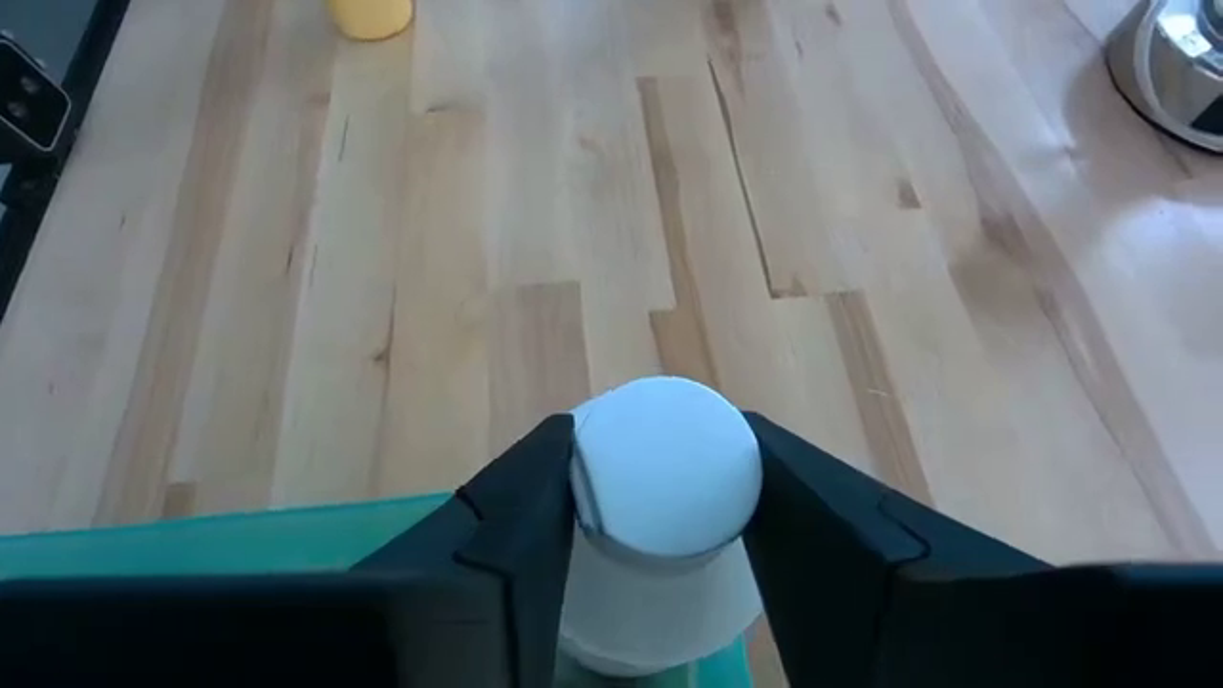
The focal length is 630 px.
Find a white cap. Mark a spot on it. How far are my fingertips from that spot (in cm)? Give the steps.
Where the fingertips would meet: at (669, 446), depth ≈ 10.9 cm
White cap: at (660, 591), depth ≈ 10.1 cm
Forward = object depth − fingertip depth = 10.1 − 10.9 = -0.8 cm
Right of the fingertips ≈ -0.2 cm
Down from the fingertips ≈ 2.2 cm
Straight-line distance = √(forward² + right² + down²) = √((-0.8)² + (-0.2)² + 2.2²) = 2.3 cm
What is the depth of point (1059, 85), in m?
0.35
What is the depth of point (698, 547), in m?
0.08
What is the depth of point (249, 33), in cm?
38.0
